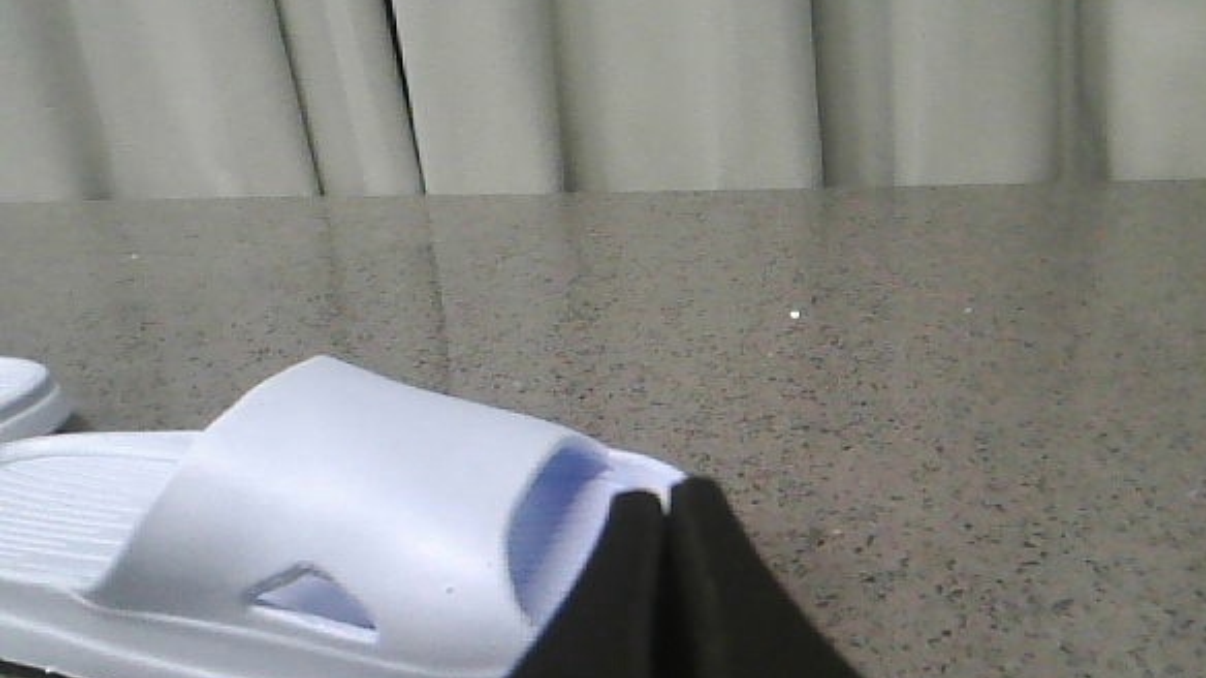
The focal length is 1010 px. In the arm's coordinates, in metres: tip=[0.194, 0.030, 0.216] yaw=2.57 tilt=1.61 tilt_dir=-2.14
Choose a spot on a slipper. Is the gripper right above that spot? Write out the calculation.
Slipper: at (337, 559)
Spot straight below the gripper: below the image
Gap right in the image: about -0.080 m
Gap up in the image: about 0.096 m
Image right, in the arm's axes = (cos(yaw), sin(yaw)) = (cos(2.57), sin(2.57)) = (-0.841, 0.541)
Image up, in the arm's axes = (-sin(yaw), cos(yaw)) = (-0.541, -0.841)
Move = gap right * image right + gap up * image up = -0.080 * (-0.841, 0.541) + 0.096 * (-0.541, -0.841) = (0.015, -0.124) m
New position = tip + move = (0.194, 0.030) + (0.015, -0.124) = (0.209, -0.094) m
Length of the move = sqrt(0.015^2 + (-0.124)^2) = 0.125 m
Lined up (within 0.02 m)? 0.125 >= 0.02, so no
